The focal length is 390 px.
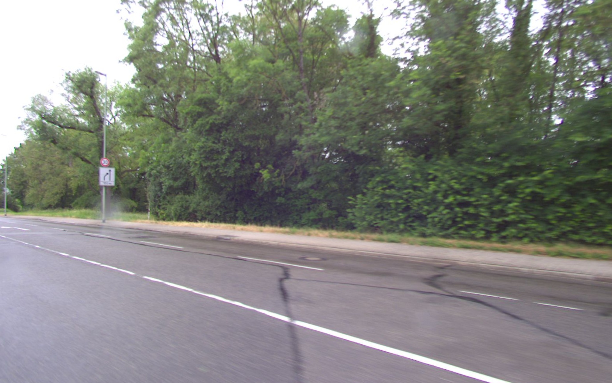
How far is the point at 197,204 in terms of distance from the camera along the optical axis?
2517 cm

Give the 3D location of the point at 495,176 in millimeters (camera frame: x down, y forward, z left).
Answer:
(-465, 12778, -6083)

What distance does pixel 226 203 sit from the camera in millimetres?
25529

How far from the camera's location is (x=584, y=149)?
36.5ft

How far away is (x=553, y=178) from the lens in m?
11.8

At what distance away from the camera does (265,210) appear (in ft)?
79.2

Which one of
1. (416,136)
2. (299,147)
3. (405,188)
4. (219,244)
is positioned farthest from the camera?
(299,147)

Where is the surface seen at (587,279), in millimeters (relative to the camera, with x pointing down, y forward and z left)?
(1738, 8145, -5729)

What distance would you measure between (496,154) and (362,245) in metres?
5.09

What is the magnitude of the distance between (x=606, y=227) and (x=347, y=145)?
877 cm

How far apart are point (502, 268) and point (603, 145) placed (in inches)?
182

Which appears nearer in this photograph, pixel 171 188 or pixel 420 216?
pixel 420 216

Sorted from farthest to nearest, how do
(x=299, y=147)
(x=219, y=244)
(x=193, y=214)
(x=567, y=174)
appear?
(x=193, y=214)
(x=299, y=147)
(x=219, y=244)
(x=567, y=174)

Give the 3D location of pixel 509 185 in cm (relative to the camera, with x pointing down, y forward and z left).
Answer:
(-17, 1206, -616)

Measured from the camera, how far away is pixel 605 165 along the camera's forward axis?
10.8 meters

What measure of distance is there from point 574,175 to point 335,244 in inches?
291

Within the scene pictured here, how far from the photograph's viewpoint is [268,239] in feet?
51.9

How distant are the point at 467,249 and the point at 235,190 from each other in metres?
16.4

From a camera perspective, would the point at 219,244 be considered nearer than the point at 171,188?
Yes

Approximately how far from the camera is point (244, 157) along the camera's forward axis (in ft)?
70.1

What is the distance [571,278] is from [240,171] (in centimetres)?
1709

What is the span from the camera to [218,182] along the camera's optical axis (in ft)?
82.5

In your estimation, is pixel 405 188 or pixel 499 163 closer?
pixel 499 163
